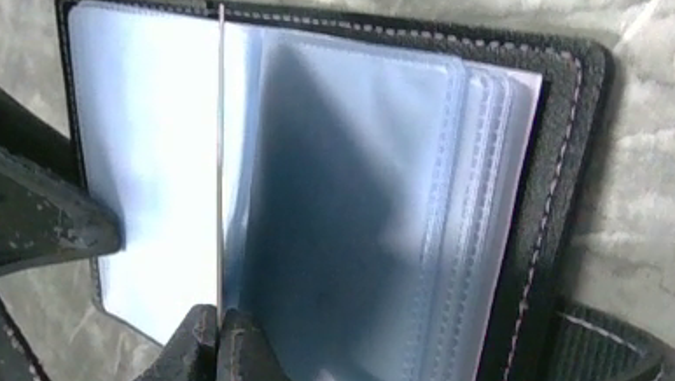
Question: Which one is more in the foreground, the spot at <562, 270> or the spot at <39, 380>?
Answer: The spot at <562, 270>.

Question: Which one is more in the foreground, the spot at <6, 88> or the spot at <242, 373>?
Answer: The spot at <242, 373>.

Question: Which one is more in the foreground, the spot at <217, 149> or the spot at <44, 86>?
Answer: The spot at <217, 149>.

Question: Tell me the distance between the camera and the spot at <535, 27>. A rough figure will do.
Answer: 5 inches.

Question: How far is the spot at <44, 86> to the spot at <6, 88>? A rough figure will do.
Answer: 2 inches.

